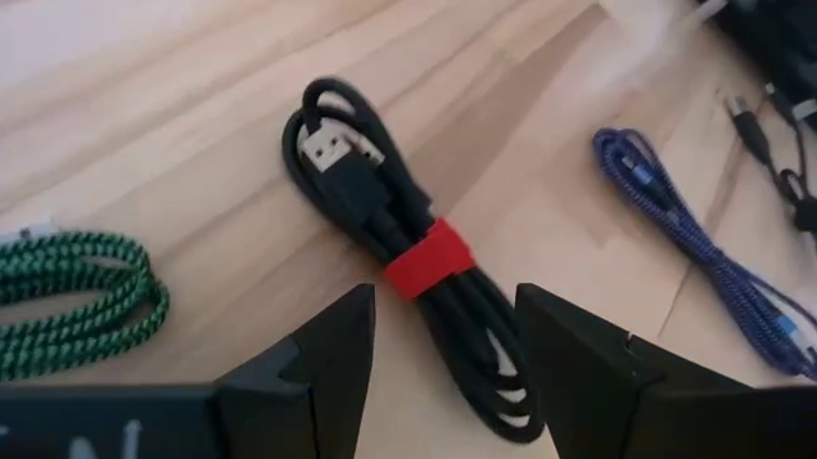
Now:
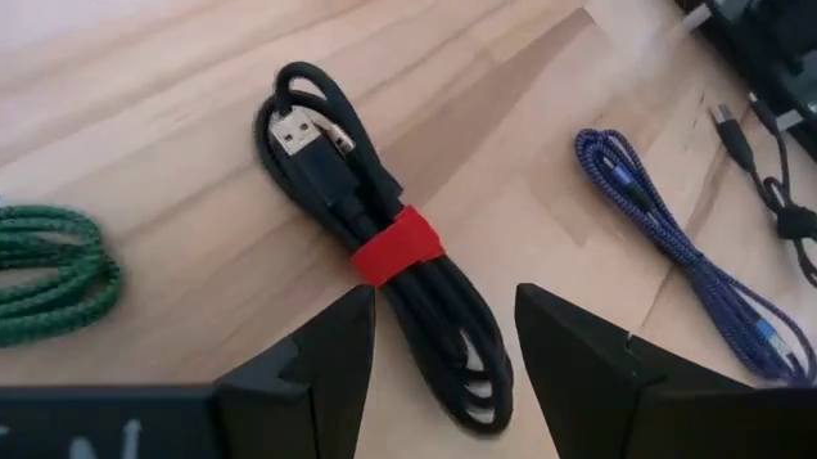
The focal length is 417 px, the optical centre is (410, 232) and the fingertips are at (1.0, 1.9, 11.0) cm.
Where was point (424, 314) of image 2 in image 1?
[458, 326]
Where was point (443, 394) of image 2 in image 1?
[476, 399]
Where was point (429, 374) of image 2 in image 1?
[461, 381]
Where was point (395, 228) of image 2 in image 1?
[427, 242]
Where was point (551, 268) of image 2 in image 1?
[574, 269]
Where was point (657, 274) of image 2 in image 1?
[676, 272]
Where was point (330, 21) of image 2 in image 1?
[352, 28]
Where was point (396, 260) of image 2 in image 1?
[429, 274]
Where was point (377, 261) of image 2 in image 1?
[410, 275]
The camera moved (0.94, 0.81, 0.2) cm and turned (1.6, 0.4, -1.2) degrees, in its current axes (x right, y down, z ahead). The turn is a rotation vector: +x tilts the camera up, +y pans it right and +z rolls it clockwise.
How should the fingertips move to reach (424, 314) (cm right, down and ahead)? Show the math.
Same point in image 1: (458, 326)
Lens distortion: small
With the camera's turn undone = (458, 326) rotated by (-1.6, -0.4, 1.2) degrees = (453, 339)
Shift in x = 453 - 424 = 29 px
Pixels from centre = 453 - 410 = 43 px
Depth = (focal length · move right - pixels from centre · move ahead) / shift = (417 · 0.94 - 43 · 0.2) / 29 = (391.98 - 8.6) / 29 = 383.38 / 29 = 13.2 cm
Right of the camera = (x - centre x) · depth / focal length = (424 - 410) · 13.2 / 417 = 0.4 cm
Down from the camera = (y - centre y) · depth / focal length = (314 - 232) · 13.2 / 417 = 2.6 cm
From the fingertips = (right, down, depth) - fingertips = (0.4, 2.6, 13.2) - (1.0, 1.9, 11.0) = (-0.6, 0.7, 2.2) cm
Between the fingers? no
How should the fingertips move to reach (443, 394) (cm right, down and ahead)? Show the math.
Same point in image 1: (476, 399)
Lens distortion: small
With the camera's turn undone = (476, 399) rotated by (-1.6, -0.4, 1.2) degrees = (470, 414)
Shift in x = 470 - 443 = 27 px
Pixels from centre = 470 - 410 = 60 px
Depth = (focal length · move right - pixels from centre · move ahead) / shift = (417 · 0.94 - 60 · 0.2) / 27 = (391.98 - 12) / 27 = 379.98 / 27 = 14.1 cm
Right of the camera = (x - centre x) · depth / focal length = (443 - 410) · 14.1 / 417 = 1.1 cm
Down from the camera = (y - centre y) · depth / focal length = (394 - 232) · 14.1 / 417 = 5.5 cm
From the fingertips = (right, down, depth) - fingertips = (1.1, 5.5, 14.1) - (1.0, 1.9, 11.0) = (0.1, 3.6, 3.1) cm
Between the fingers? no
